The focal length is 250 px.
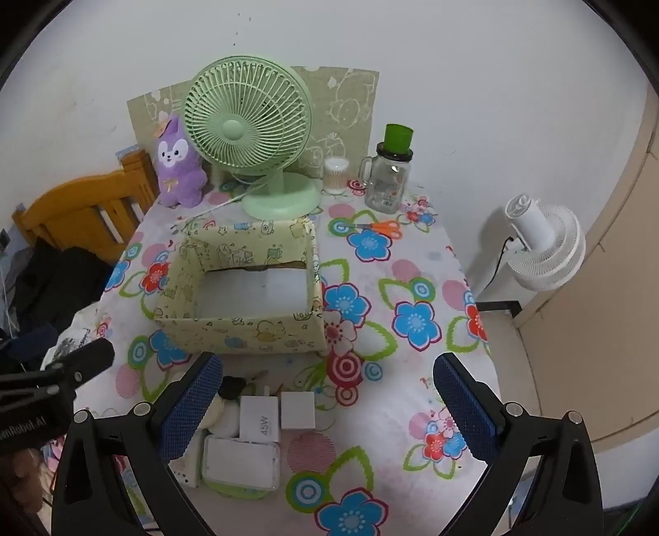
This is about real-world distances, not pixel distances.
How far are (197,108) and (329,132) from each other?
0.32 meters

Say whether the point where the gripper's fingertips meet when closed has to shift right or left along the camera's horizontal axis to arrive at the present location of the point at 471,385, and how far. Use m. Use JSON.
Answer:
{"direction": "right", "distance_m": 0.050}

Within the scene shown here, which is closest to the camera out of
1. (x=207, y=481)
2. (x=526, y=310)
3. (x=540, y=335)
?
(x=207, y=481)

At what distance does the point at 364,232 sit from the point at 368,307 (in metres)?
0.17

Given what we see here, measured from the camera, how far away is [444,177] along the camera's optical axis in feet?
1.98

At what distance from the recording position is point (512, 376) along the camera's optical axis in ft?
3.37

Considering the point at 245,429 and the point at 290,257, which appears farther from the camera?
the point at 290,257

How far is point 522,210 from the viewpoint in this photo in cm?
50.3

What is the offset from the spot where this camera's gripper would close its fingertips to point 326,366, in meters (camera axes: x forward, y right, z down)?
(0.196, -0.002, 0.076)

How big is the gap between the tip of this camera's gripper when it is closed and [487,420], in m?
0.09

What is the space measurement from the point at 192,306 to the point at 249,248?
0.402 feet

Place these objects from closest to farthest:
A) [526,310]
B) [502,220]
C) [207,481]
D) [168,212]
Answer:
[207,481], [168,212], [502,220], [526,310]

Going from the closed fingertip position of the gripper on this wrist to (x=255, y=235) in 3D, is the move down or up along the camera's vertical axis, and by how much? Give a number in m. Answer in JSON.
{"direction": "up", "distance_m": 0.103}

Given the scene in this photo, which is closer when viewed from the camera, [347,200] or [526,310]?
[347,200]

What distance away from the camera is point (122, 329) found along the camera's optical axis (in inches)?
12.93

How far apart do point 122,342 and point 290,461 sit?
32.8 centimetres

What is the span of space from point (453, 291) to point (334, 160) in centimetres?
37.3

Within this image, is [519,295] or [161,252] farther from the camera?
[519,295]

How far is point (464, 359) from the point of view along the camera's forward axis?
33.4cm

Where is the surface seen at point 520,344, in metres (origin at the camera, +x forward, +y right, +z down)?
(1.132, 1.124, 0.362)

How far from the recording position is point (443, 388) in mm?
91

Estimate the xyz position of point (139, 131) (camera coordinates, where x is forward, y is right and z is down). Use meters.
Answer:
(0.428, -0.485, -0.387)

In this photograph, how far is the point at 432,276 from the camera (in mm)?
429

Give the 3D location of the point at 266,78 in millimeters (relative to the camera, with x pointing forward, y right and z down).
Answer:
(248, -81, -269)

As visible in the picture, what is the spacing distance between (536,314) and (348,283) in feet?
4.12

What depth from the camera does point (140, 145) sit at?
1.516 feet

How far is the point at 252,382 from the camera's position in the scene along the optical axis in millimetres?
306
